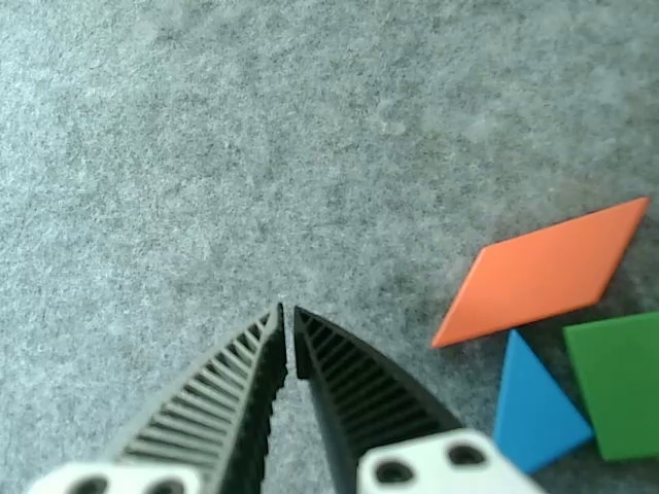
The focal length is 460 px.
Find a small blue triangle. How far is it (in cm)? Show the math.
Location: (535, 407)
Edges: (493, 430), (556, 381)
Span in the image = √((556 - 493)² + (430 - 381)²) = 80 px
Physical span ≈ 2.1 cm
Distance = focal length · physical span / span in the image = 460 · 2.1 / 80 = 12.1 cm
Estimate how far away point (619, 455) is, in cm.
11.9
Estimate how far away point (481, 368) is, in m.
0.145
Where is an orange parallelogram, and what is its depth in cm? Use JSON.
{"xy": [546, 270], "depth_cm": 13.2}
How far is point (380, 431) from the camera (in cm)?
8.5
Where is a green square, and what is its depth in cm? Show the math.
Location: (618, 382)
Edges: (610, 319), (623, 459)
Span in the image = √((623 - 610)² + (459 - 319)²) = 141 px
Physical span ≈ 3.6 cm
Distance = focal length · physical span / span in the image = 460 · 3.6 / 141 = 11.7 cm
